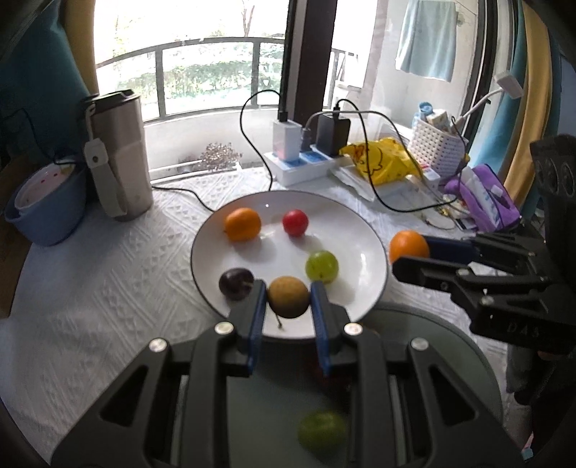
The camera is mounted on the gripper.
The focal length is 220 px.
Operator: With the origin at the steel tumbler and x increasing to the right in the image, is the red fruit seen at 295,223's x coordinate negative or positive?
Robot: positive
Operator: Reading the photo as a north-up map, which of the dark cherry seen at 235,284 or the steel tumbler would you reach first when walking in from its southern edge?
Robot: the dark cherry
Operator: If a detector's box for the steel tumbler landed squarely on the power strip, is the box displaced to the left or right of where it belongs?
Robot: right
